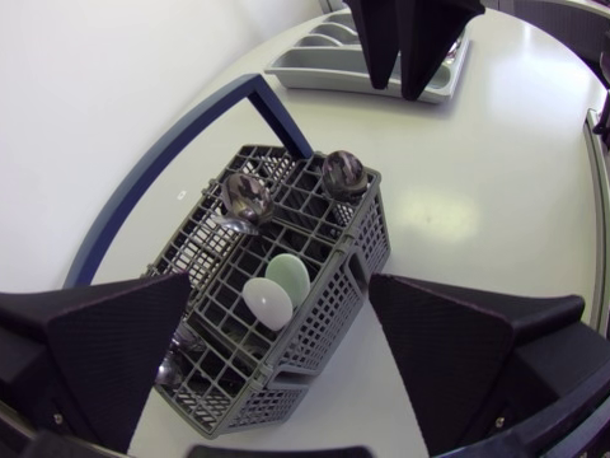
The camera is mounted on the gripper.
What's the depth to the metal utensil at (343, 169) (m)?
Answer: 0.195 meters, roughly.
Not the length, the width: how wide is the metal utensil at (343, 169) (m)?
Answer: I'd estimate 0.031 meters.
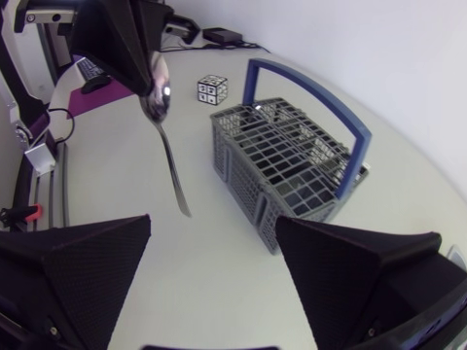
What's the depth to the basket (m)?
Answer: 0.264 meters, roughly.
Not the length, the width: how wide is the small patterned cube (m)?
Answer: I'd estimate 0.080 meters.
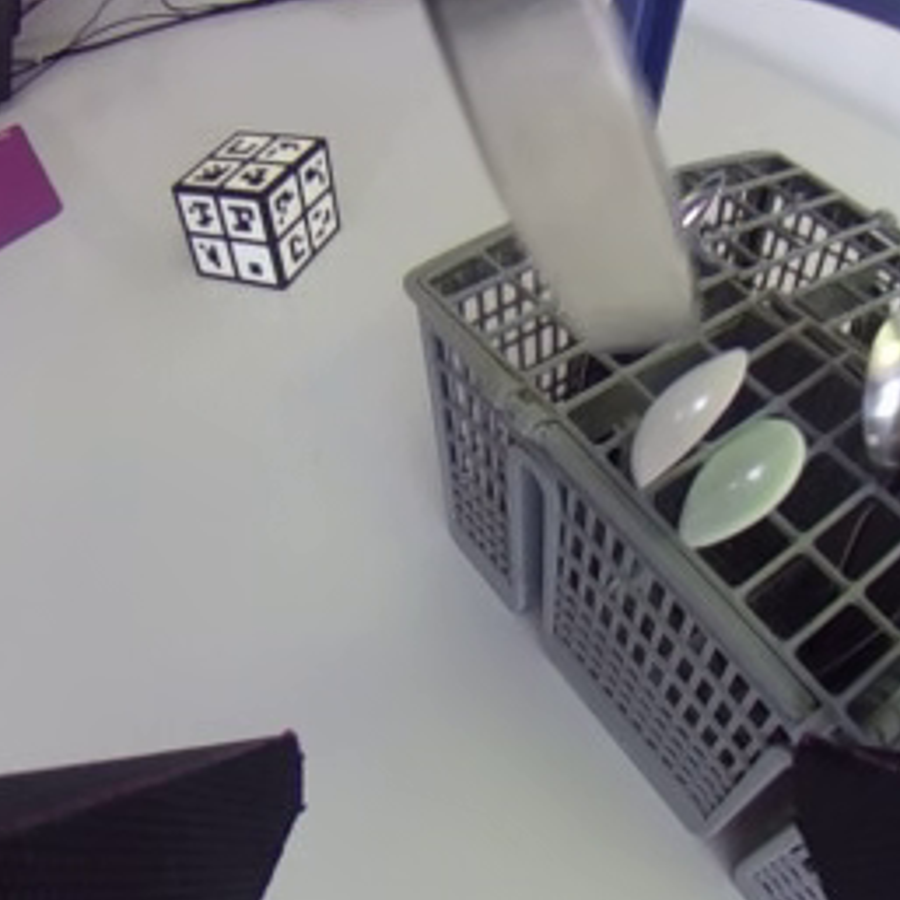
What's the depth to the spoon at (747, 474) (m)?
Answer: 0.124 meters, roughly.
